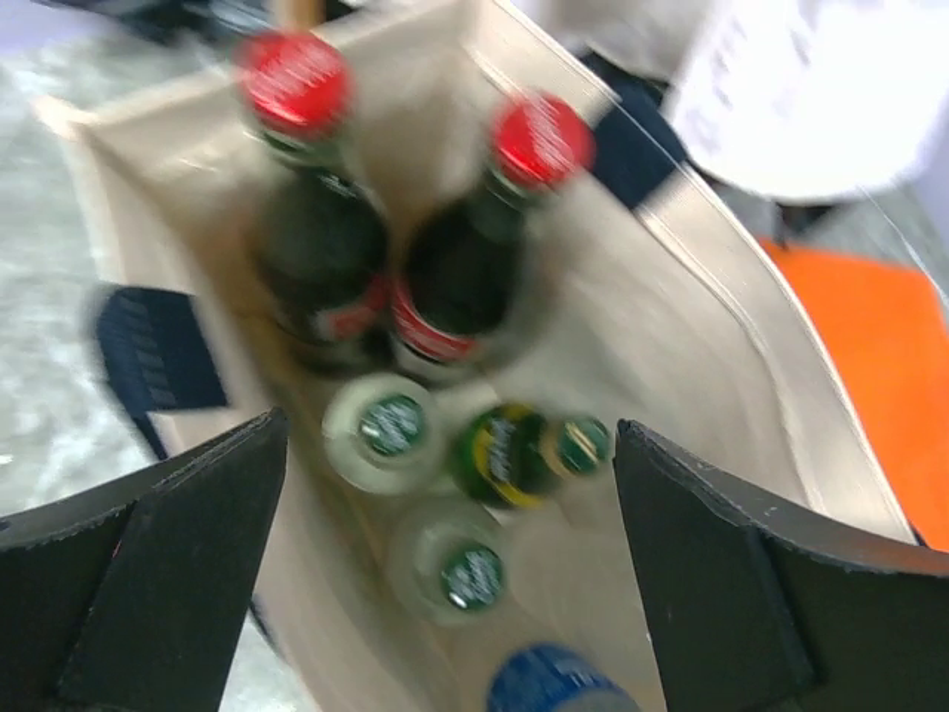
### Would it be a mistake to say the green bottle at pixel (515, 453) is farther from the camera than the red cap at pixel (541, 140)?
no

### Sweeping your gaze up the frame from its lower edge, which would you notice first, the red cap at pixel (541, 140) or the cola bottle at pixel (460, 275)?
the cola bottle

